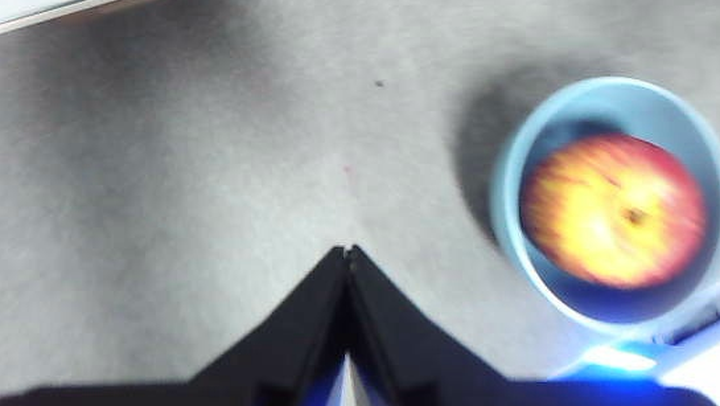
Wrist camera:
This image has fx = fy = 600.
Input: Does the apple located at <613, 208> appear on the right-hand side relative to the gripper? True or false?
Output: True
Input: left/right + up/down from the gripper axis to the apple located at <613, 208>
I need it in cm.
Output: You'd move 11.9 centimeters right and 4.9 centimeters down.
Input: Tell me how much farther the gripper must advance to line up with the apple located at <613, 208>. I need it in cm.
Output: The apple located at <613, 208> is 12.5 centimeters ahead.
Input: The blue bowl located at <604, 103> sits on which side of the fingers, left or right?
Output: Right!
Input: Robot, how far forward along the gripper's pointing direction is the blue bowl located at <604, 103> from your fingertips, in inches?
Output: Approx. 7.1 inches.
